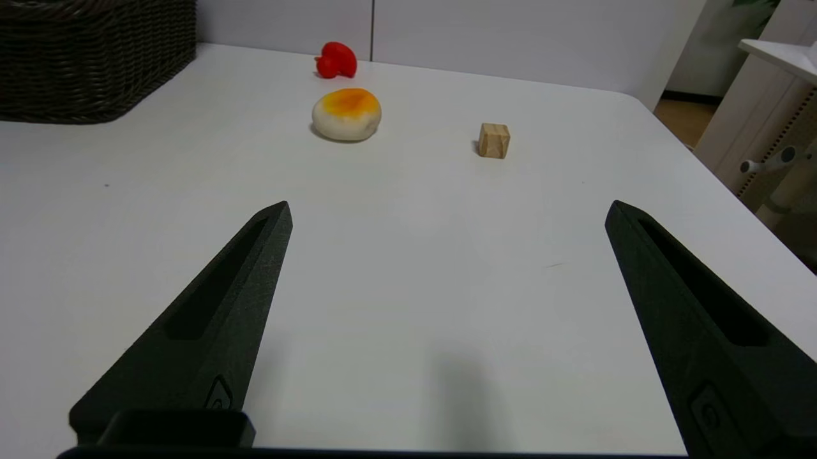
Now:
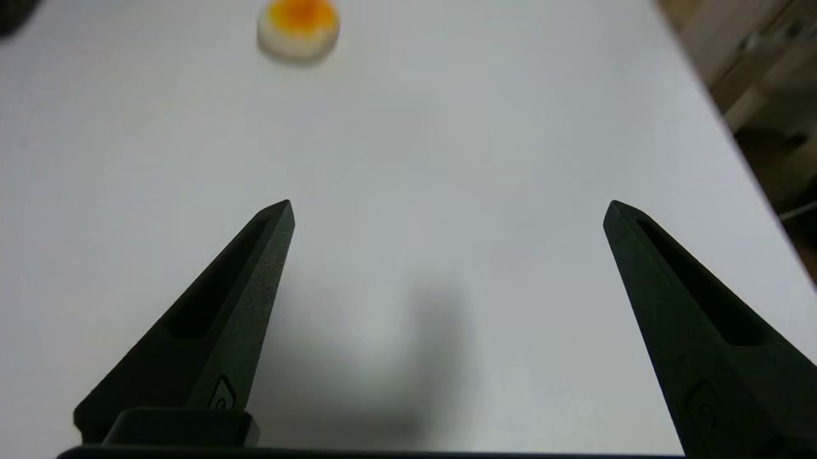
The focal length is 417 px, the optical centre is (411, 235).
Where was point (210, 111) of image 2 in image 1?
[266, 171]
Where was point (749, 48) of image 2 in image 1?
[752, 169]
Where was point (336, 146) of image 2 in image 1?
[376, 200]
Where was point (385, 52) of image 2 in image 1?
[419, 138]
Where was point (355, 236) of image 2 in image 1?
[392, 267]
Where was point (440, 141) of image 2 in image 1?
[470, 200]
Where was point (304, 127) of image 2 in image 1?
[347, 185]
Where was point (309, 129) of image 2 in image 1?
[352, 187]
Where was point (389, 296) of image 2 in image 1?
[426, 318]
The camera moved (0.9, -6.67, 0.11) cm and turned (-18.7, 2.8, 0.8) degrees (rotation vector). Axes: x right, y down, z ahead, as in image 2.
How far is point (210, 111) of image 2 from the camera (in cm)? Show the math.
In image 1: (266, 171)
Lens distortion: small
Corrected for the turn = (266, 171) rotated by (18.7, -2.8, -0.8) degrees = (222, 18)
Parallax in y = 18 - 111 = -93 px
Pixels from centre = 18 - 235 = -217 px
Depth = (focal length · move down - pixels from centre · move ahead) / parallax = (417 · (-6.67) - (-217) · 0.11) / (-93) = (-2781.39 - (-23.87)) / (-93) = -2757.52 / (-93) = 29.7 cm
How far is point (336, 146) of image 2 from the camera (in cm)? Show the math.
In image 1: (376, 200)
Lens distortion: small
Corrected for the turn = (376, 200) rotated by (18.7, -2.8, -0.8) degrees = (350, 54)
Parallax in y = 54 - 146 = -92 px
Pixels from centre = 54 - 235 = -181 px
Depth = (focal length · move down - pixels from centre · move ahead) / parallax = (417 · (-6.67) - (-181) · 0.11) / (-92) = (-2781.39 - (-19.91)) / (-92) = -2761.48 / (-92) = 30.0 cm
